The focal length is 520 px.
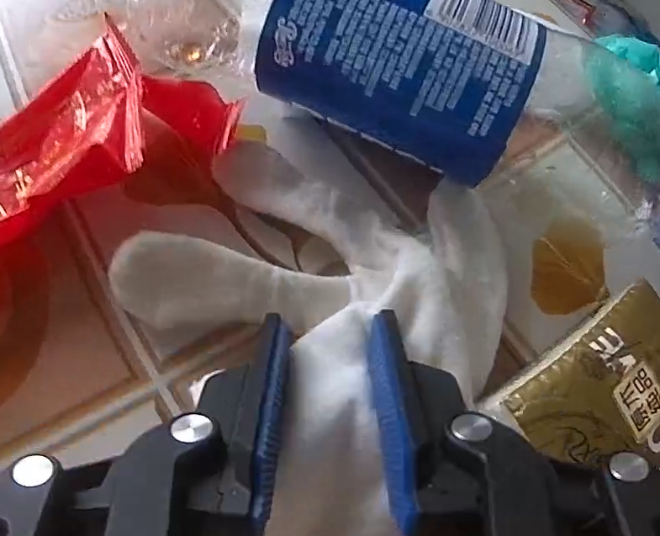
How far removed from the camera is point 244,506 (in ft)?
0.227

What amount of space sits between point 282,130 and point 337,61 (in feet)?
0.157

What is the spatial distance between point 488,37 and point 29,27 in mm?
188

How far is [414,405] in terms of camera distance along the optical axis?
3.49 inches

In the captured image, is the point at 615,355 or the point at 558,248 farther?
the point at 558,248

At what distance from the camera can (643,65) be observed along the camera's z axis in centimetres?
17.5

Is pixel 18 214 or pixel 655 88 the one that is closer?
pixel 18 214

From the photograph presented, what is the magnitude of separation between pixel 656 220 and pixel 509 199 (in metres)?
0.060

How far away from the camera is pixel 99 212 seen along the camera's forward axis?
151mm

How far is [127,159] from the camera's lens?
0.406 ft

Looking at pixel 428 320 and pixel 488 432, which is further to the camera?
pixel 428 320

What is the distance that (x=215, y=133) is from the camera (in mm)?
153

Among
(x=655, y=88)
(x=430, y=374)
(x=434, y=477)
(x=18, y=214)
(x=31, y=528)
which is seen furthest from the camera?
(x=655, y=88)

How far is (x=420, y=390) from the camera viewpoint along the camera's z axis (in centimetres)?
9.5

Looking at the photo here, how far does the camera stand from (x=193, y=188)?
0.162 m

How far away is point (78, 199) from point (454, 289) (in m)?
0.121

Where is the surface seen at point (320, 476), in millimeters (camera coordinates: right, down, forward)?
(-2, 44, 102)

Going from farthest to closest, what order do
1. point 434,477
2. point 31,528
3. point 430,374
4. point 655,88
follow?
point 655,88 > point 430,374 > point 434,477 > point 31,528

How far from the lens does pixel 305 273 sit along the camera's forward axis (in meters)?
0.157

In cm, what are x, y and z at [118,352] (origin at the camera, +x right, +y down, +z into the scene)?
(-5.8, 2.5, 13.4)

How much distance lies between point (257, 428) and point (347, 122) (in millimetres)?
102

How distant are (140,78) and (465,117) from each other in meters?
0.093

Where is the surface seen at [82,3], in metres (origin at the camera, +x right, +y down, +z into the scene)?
(-0.112, -0.116, 0.192)
